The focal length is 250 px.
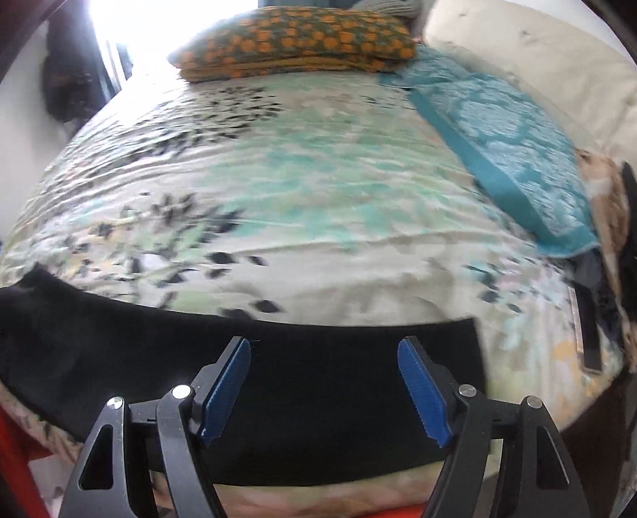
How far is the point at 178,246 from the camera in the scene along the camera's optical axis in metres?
0.31

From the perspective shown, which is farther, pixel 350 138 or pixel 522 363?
pixel 350 138

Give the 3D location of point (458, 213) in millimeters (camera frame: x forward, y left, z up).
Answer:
(344, -217, 74)

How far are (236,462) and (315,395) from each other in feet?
0.34

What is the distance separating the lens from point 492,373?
0.672 feet

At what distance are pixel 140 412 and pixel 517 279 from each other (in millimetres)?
408

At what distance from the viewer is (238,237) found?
12.58 inches

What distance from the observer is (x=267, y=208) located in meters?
0.35

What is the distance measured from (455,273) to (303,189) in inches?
9.75

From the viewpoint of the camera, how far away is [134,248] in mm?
308

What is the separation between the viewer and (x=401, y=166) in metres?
0.41

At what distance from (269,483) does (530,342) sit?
33.2cm

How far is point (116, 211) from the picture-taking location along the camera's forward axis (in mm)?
354

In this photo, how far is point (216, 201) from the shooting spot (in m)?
0.36

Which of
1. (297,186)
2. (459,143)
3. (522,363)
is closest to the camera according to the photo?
(522,363)

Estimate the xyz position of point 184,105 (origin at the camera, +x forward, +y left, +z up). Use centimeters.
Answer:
(62.7, 44.0, 51.0)

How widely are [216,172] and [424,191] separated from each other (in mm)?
360

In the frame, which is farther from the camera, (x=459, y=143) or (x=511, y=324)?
(x=459, y=143)

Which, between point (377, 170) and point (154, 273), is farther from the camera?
point (377, 170)

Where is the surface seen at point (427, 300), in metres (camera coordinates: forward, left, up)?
(0.261, -0.122, -0.045)

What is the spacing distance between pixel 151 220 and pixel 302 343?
312 mm

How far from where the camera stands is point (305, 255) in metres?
0.30

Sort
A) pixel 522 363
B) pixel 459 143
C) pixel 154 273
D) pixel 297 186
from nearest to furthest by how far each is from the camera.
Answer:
pixel 522 363 → pixel 154 273 → pixel 297 186 → pixel 459 143
